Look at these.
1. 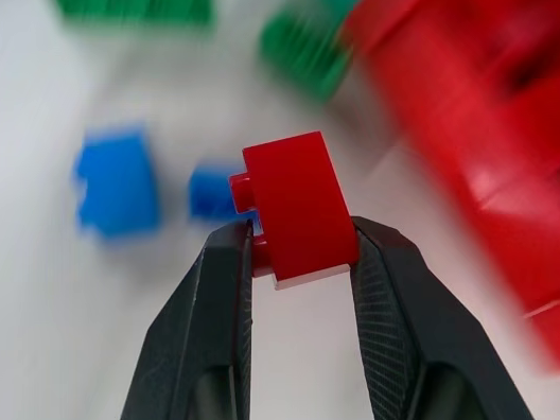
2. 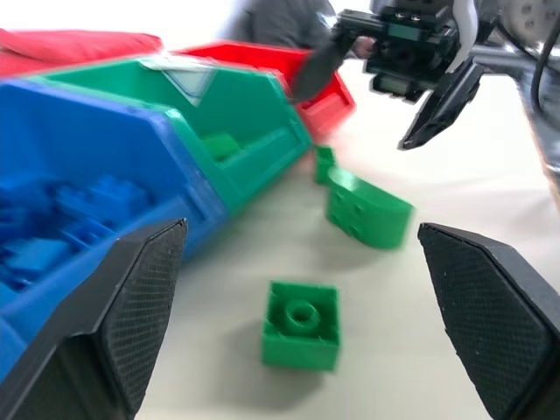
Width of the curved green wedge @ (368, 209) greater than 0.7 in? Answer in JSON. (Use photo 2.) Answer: {"answer": true}
